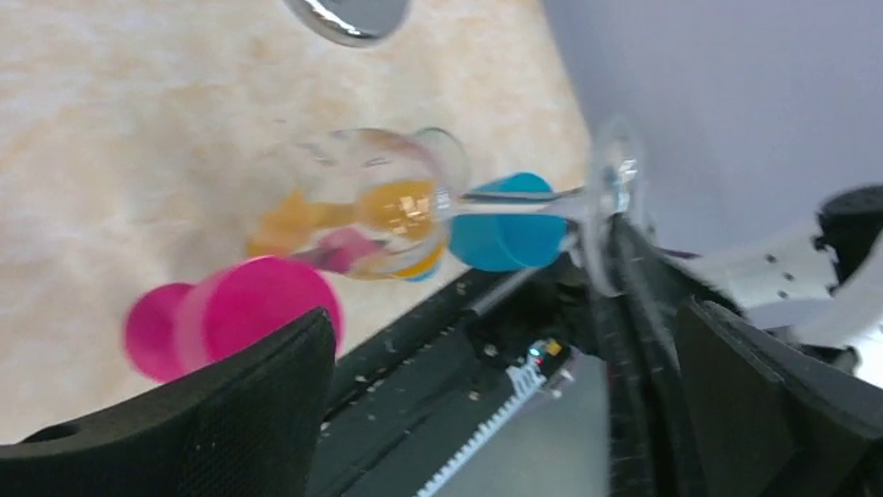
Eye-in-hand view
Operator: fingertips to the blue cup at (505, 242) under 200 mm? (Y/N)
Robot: N
